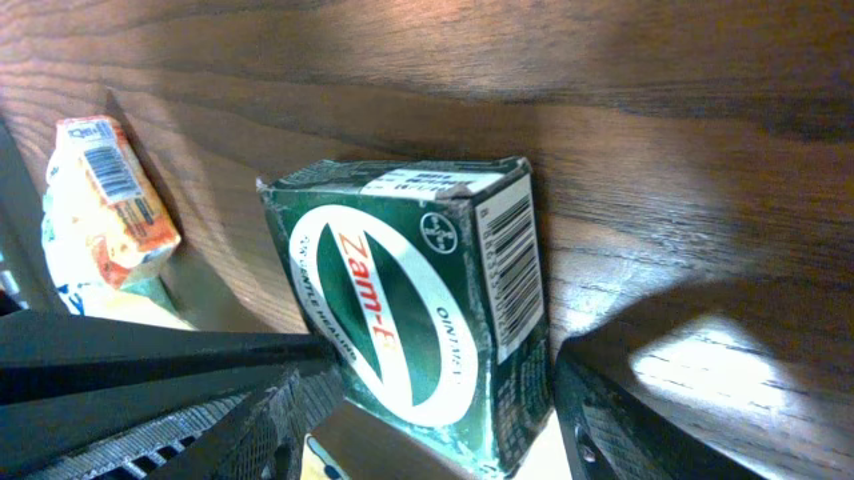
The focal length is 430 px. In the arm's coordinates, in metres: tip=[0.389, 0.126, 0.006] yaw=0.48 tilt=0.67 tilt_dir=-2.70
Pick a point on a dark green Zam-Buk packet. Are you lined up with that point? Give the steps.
Dark green Zam-Buk packet: at (404, 238)
Spot straight below the gripper: (422, 397)
Error right in the image ≈ 0.001 m
Error up in the image ≈ 0.040 m
Image right, in the arm's axes = (cos(yaw), sin(yaw)) = (cos(0.48), sin(0.48)) = (0.887, 0.462)
Image up, in the arm's axes = (-sin(yaw), cos(yaw)) = (-0.462, 0.887)
Move = error right · image right + error up · image up = 0.001 · (0.887, 0.462) + 0.040 · (-0.462, 0.887) = (-0.018, 0.036) m
New position = tip + move = (0.389, 0.126) + (-0.018, 0.036) = (0.371, 0.162) m
Length of the move = √((-0.018)² + 0.036²) = 0.040 m
Lined up (within 0.02 m)? 0.040 ≥ 0.02, so no
